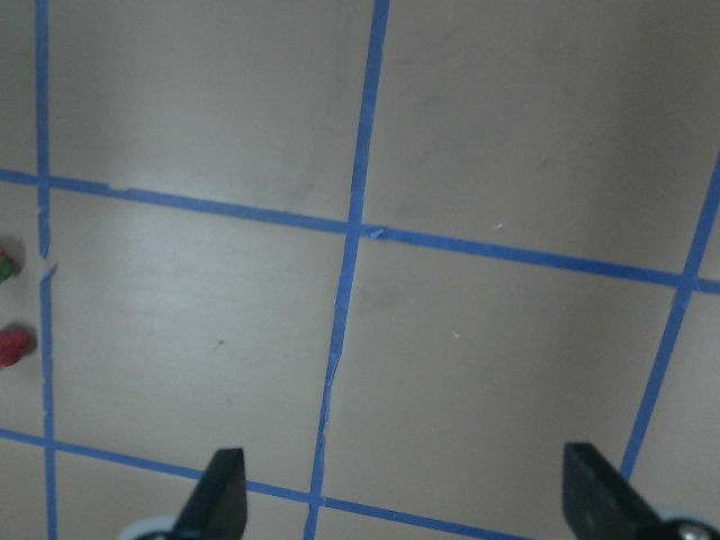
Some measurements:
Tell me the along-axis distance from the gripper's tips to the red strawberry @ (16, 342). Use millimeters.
Still 261 millimeters.
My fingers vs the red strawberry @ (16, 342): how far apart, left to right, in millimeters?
298 millimeters left to line up with the red strawberry @ (16, 342).
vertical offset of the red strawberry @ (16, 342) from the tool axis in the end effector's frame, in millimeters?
The up/down move of the end effector in its own frame that lines it up with the red strawberry @ (16, 342) is 28 millimeters down.
